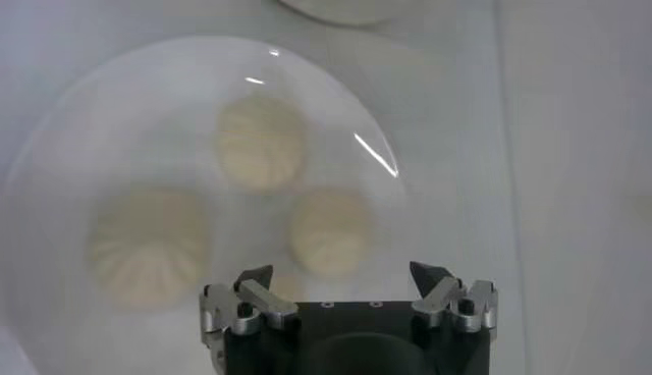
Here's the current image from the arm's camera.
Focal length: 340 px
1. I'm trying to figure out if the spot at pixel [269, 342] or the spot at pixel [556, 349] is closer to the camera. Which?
the spot at pixel [269, 342]
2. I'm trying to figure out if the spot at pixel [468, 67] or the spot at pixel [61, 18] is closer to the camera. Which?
the spot at pixel [61, 18]
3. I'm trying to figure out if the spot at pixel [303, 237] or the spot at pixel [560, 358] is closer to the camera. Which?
the spot at pixel [303, 237]
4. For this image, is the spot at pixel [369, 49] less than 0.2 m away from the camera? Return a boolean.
false
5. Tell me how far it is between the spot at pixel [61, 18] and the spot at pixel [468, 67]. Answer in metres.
0.435 m
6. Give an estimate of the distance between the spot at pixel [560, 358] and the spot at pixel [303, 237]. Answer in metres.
0.353 m
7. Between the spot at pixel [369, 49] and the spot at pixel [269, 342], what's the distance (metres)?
0.332 m
